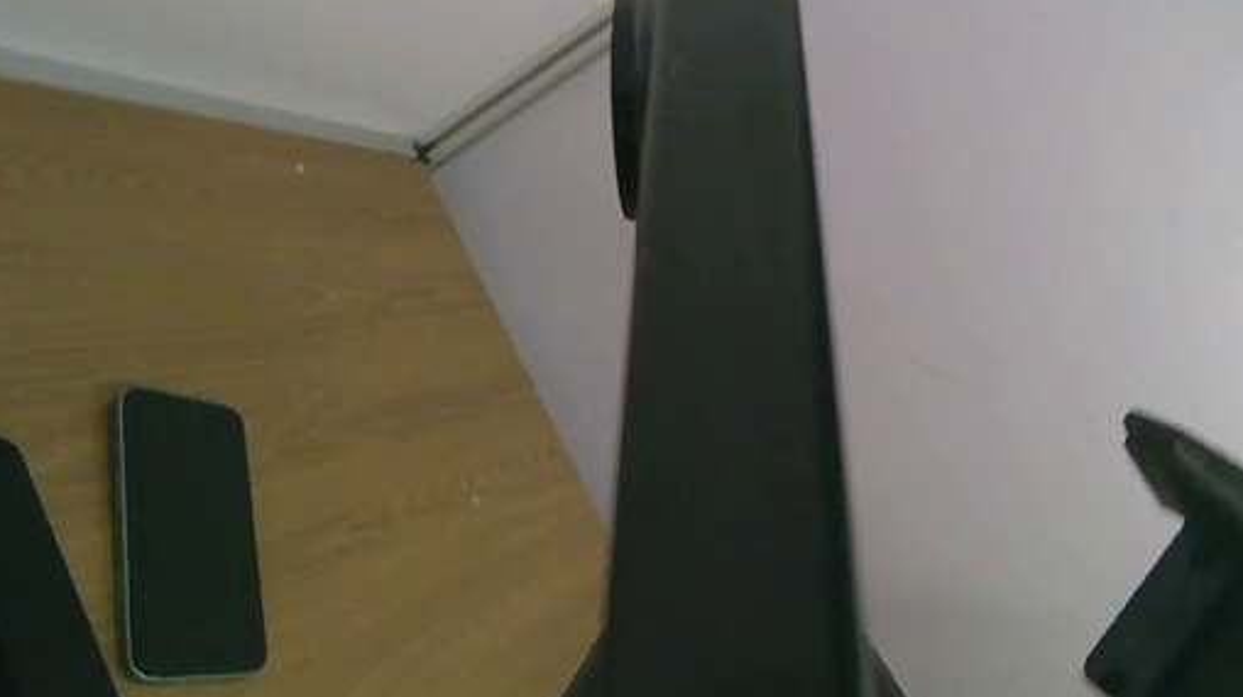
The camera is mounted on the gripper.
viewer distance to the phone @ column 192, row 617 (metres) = 0.445
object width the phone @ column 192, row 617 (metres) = 0.070
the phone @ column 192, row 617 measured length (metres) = 0.144
